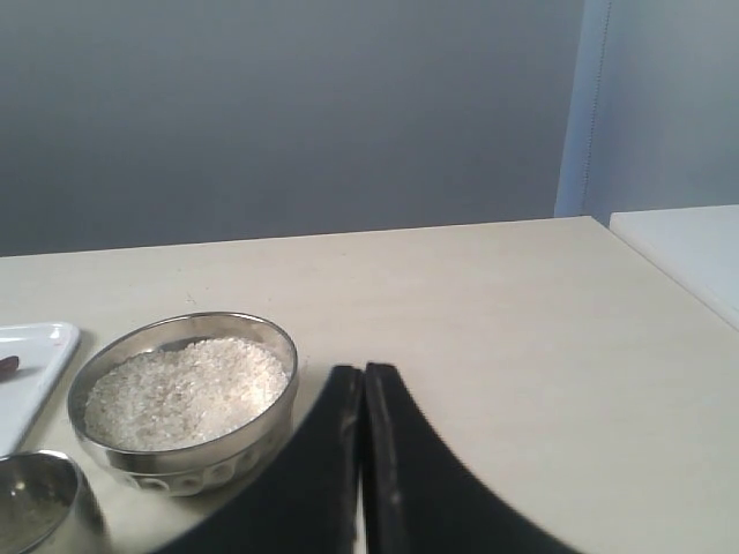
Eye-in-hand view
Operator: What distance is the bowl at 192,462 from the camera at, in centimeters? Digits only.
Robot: 29.7
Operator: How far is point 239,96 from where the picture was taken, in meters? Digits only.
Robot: 0.868
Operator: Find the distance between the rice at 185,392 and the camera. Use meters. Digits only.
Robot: 0.379
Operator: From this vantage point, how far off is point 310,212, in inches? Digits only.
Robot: 38.5
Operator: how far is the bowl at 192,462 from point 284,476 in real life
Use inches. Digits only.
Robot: 9.8
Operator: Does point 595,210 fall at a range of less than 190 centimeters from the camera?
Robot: Yes
